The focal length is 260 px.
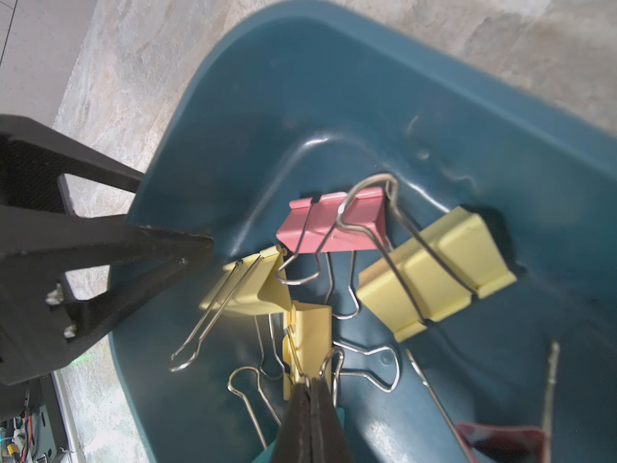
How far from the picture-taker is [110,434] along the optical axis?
24.0 centimetres

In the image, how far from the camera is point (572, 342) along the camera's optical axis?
9.0 centimetres

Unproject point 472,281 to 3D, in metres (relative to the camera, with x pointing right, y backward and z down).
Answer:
(0.061, -0.096, 0.018)

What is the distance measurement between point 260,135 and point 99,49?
12.60 inches

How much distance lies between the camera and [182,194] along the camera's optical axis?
132 mm

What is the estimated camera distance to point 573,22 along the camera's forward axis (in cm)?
10.2

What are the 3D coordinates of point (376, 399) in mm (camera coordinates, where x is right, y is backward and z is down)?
(33, -121, 75)

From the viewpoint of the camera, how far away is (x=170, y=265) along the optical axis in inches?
4.99

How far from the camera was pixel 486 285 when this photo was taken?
96mm

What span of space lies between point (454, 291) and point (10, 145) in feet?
0.611

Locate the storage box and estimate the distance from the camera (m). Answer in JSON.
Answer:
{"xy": [469, 131], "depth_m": 0.066}

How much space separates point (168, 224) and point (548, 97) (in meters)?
0.176

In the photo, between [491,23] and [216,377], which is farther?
[216,377]

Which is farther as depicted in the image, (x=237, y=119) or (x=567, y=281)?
(x=237, y=119)

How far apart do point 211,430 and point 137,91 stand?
285 mm

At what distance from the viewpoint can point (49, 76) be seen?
15.52 inches

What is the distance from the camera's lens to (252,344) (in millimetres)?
154

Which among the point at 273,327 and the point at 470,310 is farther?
the point at 273,327
